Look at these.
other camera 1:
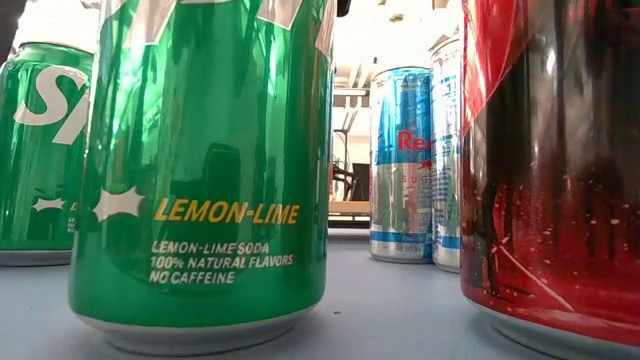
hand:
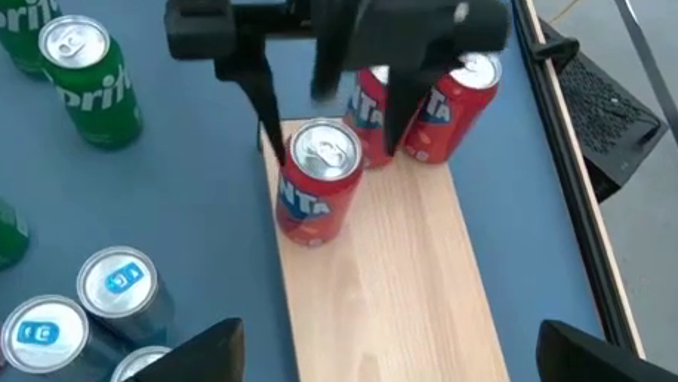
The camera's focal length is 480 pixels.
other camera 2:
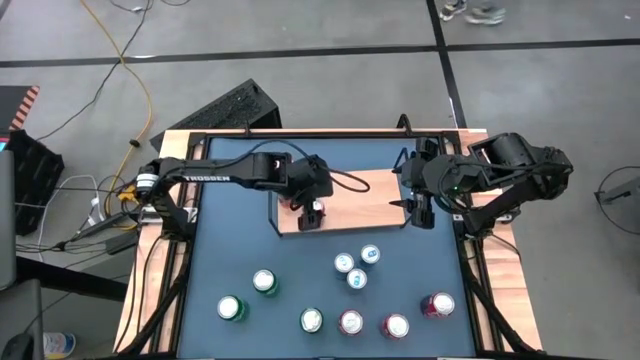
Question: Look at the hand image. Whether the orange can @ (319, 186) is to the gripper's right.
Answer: No.

